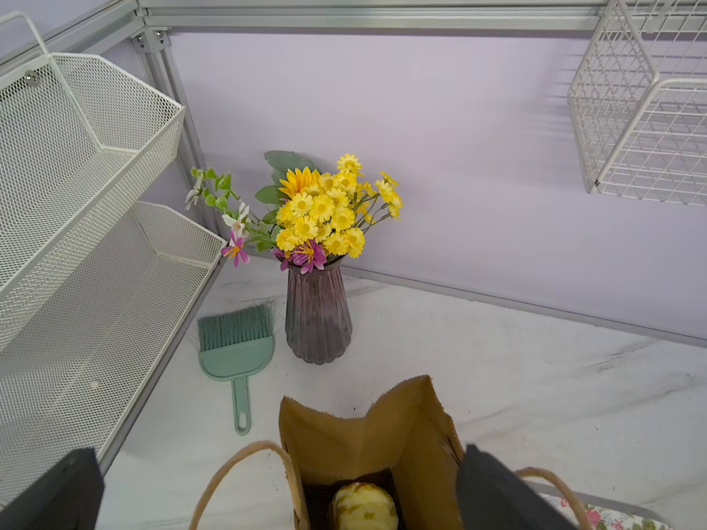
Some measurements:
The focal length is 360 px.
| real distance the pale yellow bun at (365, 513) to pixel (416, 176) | 0.395 meters |
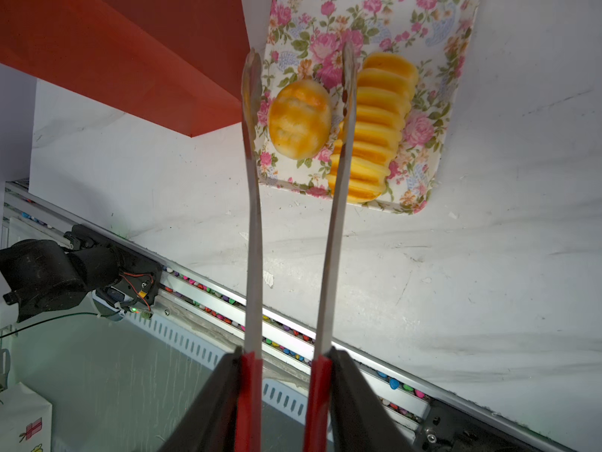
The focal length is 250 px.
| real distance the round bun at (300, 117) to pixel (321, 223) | 0.122 meters |
